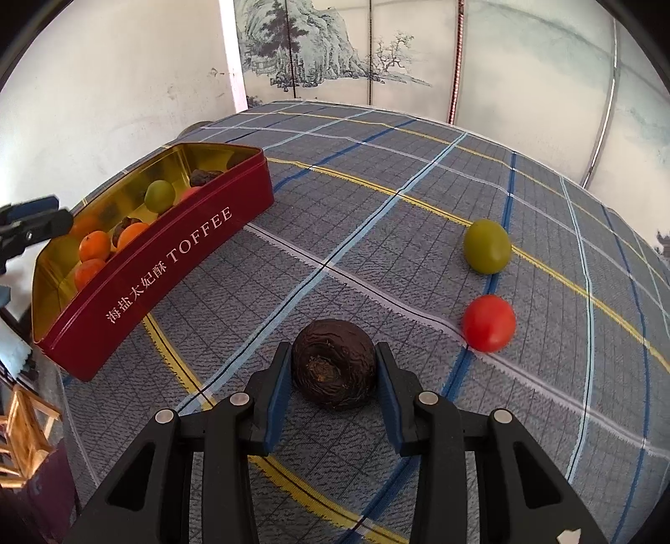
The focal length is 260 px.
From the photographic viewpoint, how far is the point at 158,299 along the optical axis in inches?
5.93

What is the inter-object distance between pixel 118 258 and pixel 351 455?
16.4cm

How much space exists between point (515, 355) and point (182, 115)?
1.880m

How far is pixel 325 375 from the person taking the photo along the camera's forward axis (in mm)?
102

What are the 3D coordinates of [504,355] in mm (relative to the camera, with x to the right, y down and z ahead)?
(98, 40, 121)

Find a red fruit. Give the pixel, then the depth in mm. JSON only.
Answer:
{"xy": [489, 322], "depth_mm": 110}

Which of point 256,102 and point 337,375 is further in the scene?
point 256,102

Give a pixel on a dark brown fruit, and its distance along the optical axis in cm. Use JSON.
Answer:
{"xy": [332, 368], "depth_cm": 10.2}

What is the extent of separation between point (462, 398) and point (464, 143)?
400 mm

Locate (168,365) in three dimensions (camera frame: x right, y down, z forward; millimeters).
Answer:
(-95, 46, 123)

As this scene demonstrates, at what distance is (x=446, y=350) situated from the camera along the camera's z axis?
4.96 inches

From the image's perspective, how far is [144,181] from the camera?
23.1 cm

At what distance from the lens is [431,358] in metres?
0.124

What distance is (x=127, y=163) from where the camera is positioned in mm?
1065

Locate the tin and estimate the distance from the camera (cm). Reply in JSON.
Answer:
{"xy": [167, 268], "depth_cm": 14.9}

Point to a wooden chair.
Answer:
(25, 439)

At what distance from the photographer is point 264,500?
7.9cm

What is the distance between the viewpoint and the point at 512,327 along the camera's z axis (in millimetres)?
109

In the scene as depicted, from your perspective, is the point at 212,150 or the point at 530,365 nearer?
the point at 530,365

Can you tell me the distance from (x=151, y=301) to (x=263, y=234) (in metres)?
0.098

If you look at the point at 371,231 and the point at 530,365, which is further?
the point at 371,231

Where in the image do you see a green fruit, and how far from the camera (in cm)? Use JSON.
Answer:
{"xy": [486, 246], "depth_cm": 14.2}
